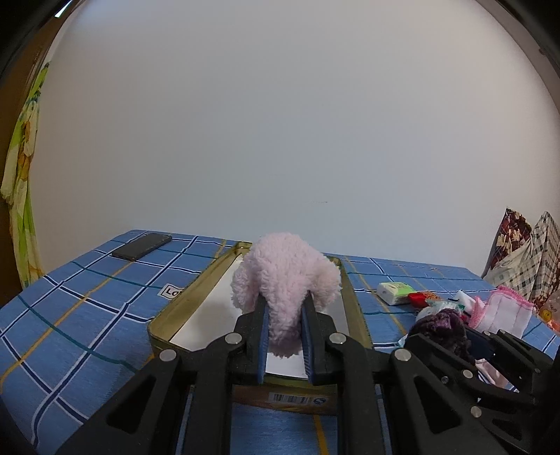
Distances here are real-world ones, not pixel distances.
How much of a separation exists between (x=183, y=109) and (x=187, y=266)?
0.39 metres

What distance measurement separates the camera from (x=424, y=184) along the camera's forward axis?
0.50 meters

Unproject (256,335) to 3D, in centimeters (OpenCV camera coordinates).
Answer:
(-1.0, 3.5, 7.6)

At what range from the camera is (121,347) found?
0.490 ft

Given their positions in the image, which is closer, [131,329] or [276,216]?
[131,329]

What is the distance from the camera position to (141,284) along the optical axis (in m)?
0.26

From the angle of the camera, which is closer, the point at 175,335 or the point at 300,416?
the point at 300,416

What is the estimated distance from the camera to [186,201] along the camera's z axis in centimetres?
49.4

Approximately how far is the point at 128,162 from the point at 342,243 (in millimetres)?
618

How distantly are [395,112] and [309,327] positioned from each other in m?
0.59

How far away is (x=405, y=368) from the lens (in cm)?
5.5

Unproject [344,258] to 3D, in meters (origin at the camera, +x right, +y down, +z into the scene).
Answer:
(0.153, 0.041, 0.522)

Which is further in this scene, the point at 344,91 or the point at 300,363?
the point at 344,91

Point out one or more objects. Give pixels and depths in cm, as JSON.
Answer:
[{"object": "open tin", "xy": [350, 300], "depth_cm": 24.3}, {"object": "pink fluffy scrunchie", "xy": [285, 280], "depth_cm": 10.4}]

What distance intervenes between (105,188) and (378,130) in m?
0.77

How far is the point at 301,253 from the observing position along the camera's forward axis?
11.5 centimetres

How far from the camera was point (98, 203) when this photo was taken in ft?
1.55

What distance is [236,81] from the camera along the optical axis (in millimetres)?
408
